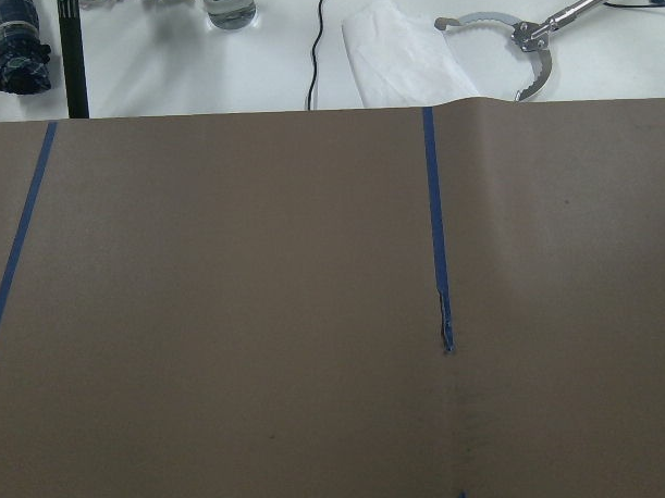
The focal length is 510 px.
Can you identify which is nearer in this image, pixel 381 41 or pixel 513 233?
pixel 513 233

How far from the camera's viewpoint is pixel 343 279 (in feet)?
1.490

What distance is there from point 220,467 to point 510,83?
520 mm

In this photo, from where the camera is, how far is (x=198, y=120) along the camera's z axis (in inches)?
21.29

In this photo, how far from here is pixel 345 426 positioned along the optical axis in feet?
1.321

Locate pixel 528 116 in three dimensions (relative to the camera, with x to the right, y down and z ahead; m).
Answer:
(0.198, -0.134, 0.510)

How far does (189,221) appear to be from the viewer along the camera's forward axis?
491mm

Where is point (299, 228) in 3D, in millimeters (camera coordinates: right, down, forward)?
(-31, -19, 479)

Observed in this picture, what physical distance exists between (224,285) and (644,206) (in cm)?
39.1

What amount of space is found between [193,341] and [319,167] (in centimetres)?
20.5

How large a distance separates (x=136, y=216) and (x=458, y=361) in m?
0.330

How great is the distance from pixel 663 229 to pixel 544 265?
0.374ft

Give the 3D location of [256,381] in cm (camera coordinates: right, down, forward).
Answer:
(-6.3, 11.0, 42.3)

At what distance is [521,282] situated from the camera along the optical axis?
0.440 metres

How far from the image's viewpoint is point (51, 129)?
21.59 inches

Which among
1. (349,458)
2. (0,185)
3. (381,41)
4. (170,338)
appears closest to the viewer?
(349,458)

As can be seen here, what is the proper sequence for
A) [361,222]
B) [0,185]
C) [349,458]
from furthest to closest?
[0,185] > [361,222] > [349,458]

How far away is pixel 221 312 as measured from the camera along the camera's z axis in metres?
0.450

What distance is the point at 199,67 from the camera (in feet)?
2.208

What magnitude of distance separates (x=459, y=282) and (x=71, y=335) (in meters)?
0.347

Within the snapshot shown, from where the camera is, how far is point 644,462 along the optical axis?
14.76 inches

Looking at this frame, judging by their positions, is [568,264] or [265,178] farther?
[265,178]

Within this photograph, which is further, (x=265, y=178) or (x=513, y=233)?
(x=265, y=178)
